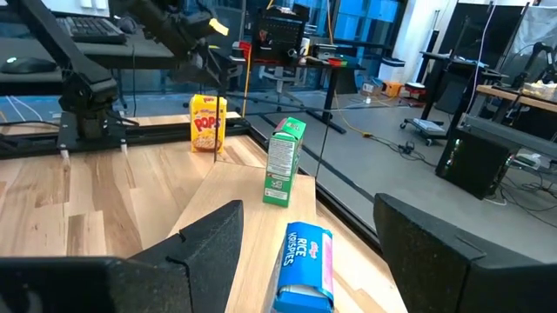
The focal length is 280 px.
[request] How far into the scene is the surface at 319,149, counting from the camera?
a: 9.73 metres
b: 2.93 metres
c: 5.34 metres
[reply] b
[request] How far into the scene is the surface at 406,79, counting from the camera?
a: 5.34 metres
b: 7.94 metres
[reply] a
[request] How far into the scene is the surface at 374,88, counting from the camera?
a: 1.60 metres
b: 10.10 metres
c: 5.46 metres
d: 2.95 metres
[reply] c
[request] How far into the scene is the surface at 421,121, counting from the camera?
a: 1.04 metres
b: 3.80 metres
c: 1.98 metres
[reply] b
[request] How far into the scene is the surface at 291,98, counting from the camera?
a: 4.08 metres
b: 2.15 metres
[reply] a
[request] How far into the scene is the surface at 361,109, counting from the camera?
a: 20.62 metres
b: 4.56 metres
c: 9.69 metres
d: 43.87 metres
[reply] b
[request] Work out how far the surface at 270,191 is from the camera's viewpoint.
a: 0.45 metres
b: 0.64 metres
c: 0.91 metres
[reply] a
